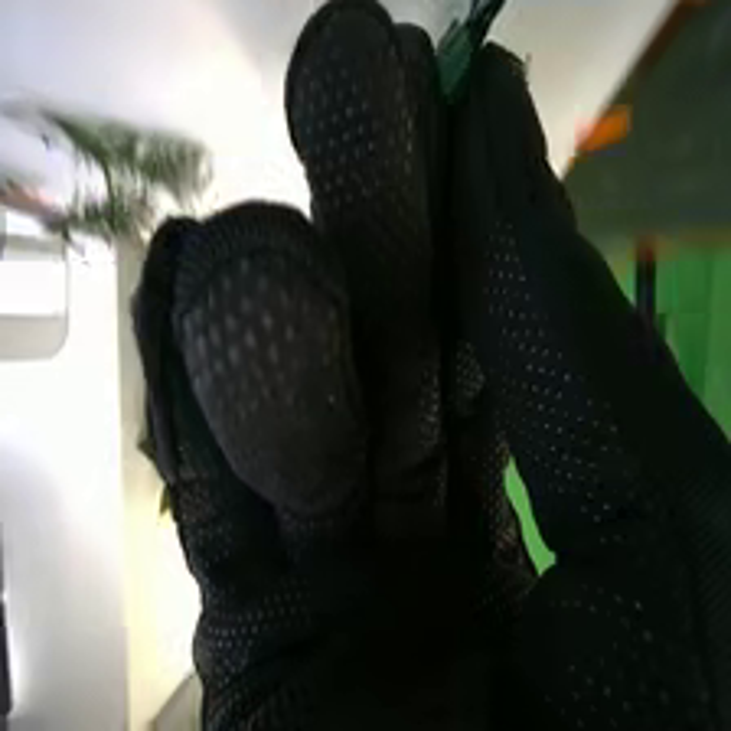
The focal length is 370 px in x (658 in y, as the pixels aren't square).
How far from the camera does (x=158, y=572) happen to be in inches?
112.32

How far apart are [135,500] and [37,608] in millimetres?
826

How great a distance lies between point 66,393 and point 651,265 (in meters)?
3.321

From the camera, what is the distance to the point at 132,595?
8.633ft

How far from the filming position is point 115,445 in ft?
8.496

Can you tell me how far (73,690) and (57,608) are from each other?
35.0cm

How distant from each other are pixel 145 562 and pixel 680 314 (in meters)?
3.235

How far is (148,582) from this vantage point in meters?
2.764

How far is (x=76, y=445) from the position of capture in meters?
2.611

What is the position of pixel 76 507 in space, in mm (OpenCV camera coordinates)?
(-2094, 581, 2614)

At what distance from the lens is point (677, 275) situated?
114.1 cm

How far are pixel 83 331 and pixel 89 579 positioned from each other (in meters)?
0.998

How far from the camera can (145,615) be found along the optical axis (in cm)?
273.4

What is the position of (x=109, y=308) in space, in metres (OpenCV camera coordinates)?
(-1.841, -0.219, 2.590)

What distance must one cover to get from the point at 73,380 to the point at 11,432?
1.737 ft

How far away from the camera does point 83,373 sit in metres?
2.605

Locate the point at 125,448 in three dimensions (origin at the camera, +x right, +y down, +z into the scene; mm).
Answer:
(-1732, 342, 2601)

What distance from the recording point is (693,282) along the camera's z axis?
44.52 inches
